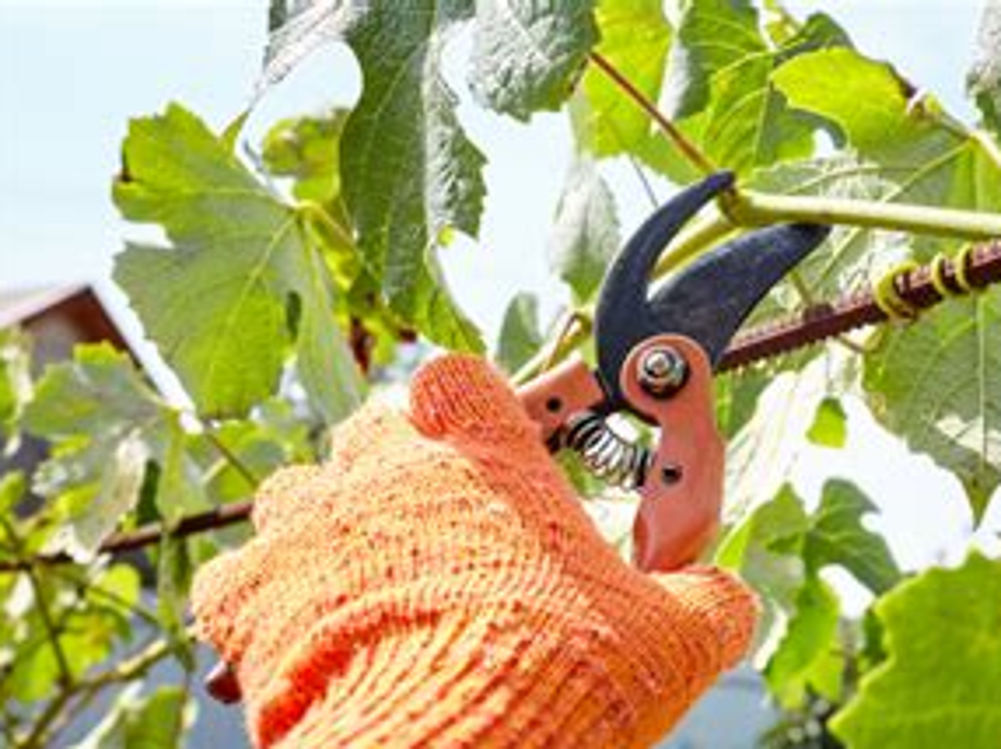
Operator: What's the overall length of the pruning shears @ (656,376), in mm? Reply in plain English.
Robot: 174 millimeters end to end.
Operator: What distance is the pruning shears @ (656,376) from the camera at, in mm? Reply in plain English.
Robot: Close to 795 millimeters.
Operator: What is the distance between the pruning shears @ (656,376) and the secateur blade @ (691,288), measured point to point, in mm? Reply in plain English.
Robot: approx 29 millimeters
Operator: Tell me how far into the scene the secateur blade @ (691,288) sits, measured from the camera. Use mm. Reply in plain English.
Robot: Estimated at 812 millimeters.
